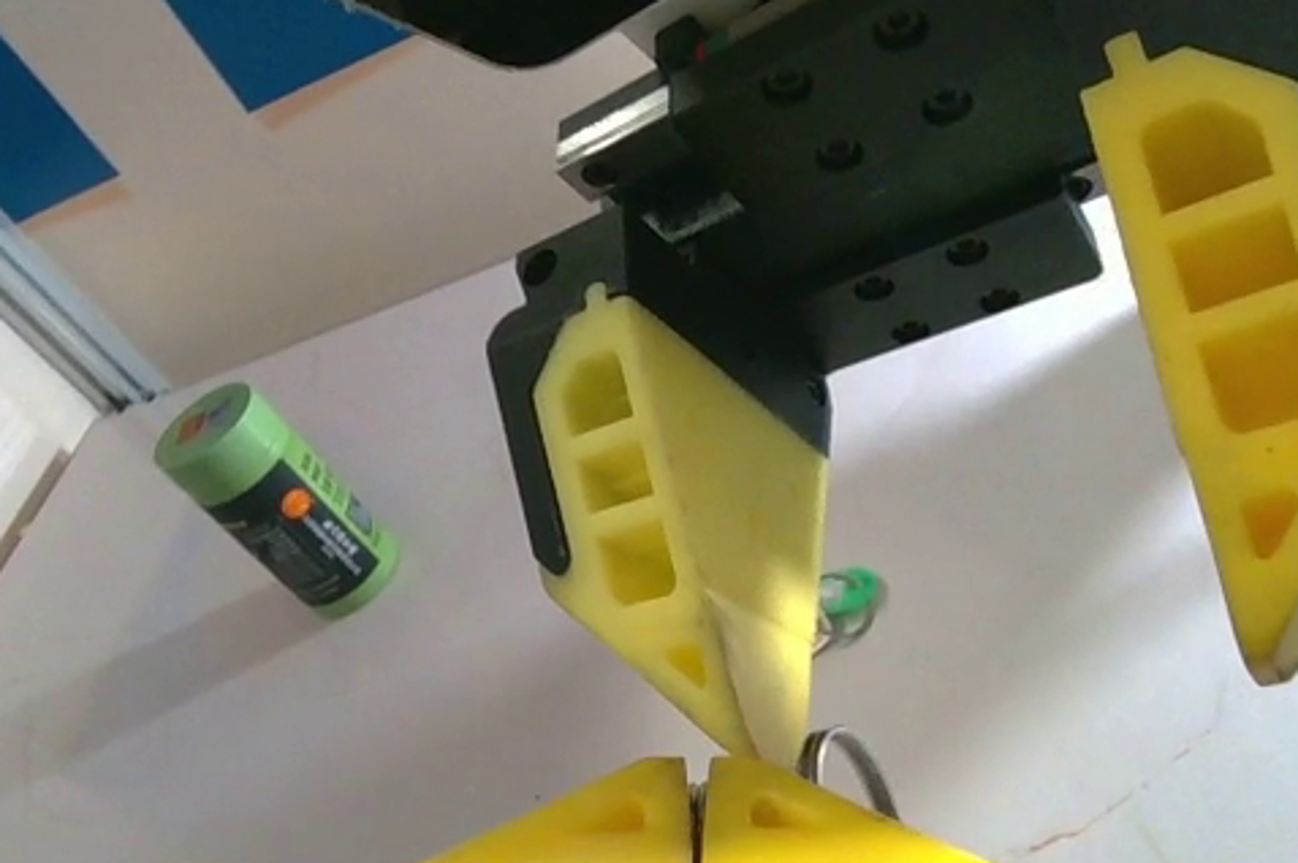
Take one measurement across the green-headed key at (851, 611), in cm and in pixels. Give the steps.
Physical size ≈ 2.7 cm
Opposite edges: (849, 644), (855, 568)
Size in the image = √((855 − 849)² + (644 − 568)²) = 76 px
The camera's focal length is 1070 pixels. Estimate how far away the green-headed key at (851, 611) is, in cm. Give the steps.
Depth = focal length × physical size / size in the image = 1070 × 2.7 / 76 = 38.0 cm
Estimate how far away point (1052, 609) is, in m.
0.339
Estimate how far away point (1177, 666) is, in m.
0.309
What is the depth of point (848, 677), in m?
0.354
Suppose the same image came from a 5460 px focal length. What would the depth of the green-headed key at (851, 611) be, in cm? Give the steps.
Depth = focal length × physical size / size in the image = 5460 × 2.7 / 76 = 194.0 cm
